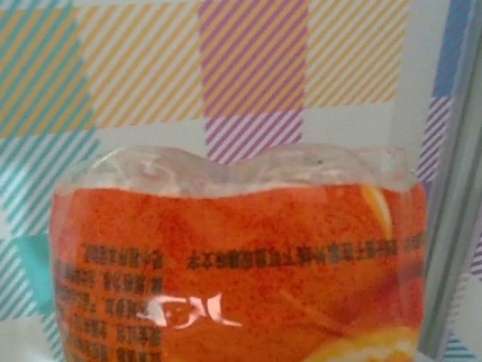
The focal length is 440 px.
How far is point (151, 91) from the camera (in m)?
0.347
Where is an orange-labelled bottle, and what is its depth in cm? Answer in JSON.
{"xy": [244, 302], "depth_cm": 5.5}
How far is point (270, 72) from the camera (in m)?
0.362
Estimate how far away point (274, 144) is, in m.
0.396
